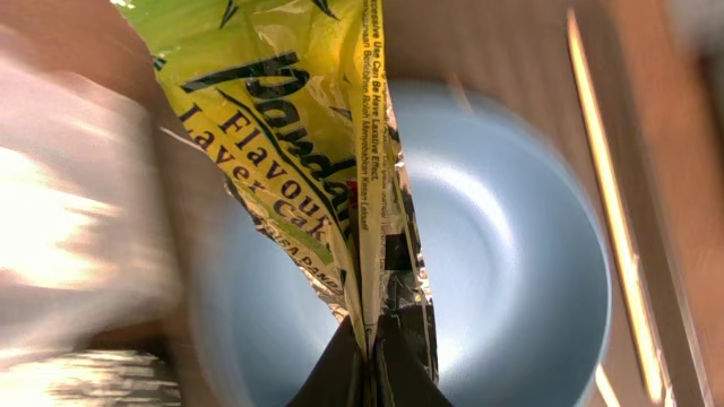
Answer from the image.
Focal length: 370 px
Tell me if the blue plate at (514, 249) is further right than the fingers. (Y/N)
Y

Tool tip moves 10 inches along its heading. Still short of the blue plate afterwards? (Y/N)
N

